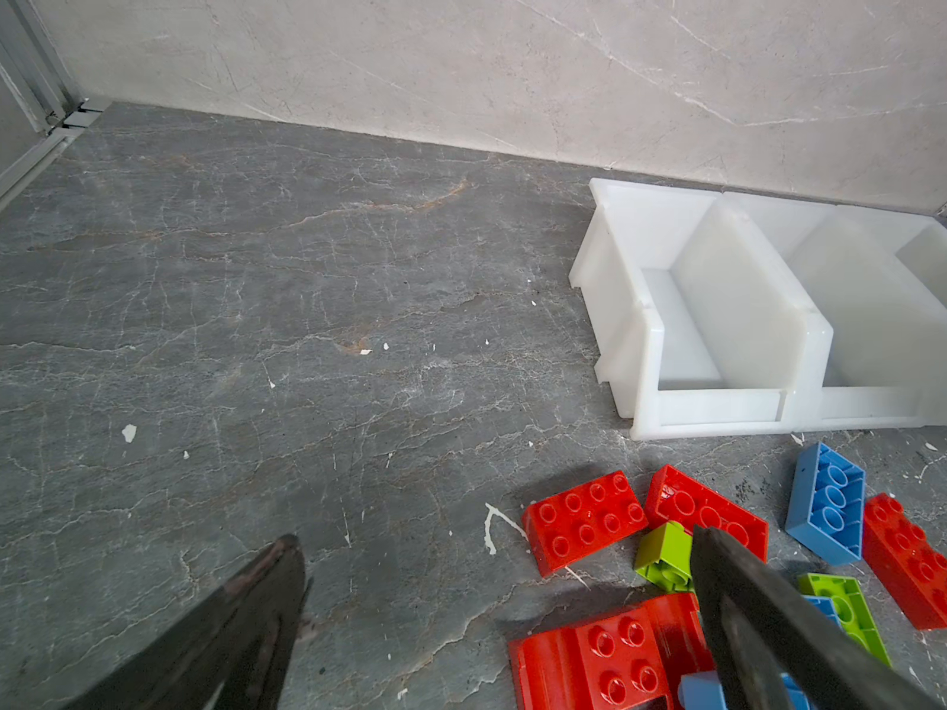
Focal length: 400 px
Input: Which half of the photo would you search to find the blue two-by-four studded plastic brick at (829, 489), right or left?
A. left B. right
Output: B
Input: If objects were handed over in order from the top of the image to the bottom, which of the red two-by-four brick at (936, 600) or the blue two-by-four studded plastic brick at (829, 489) would be handed over last?
A. the blue two-by-four studded plastic brick B. the red two-by-four brick
Output: B
Input: If the red two-by-four brick at (936, 600) had to be moved to sit on the centre marker, should it go left or right?
A. right B. left
Output: B
Input: Suppose the picture is drawn on a screen starting at its bottom row. Which shows up first, the blue two-by-four studded plastic brick at (829, 489) or the red two-by-four brick at (936, 600)?
A. the blue two-by-four studded plastic brick B. the red two-by-four brick
Output: B
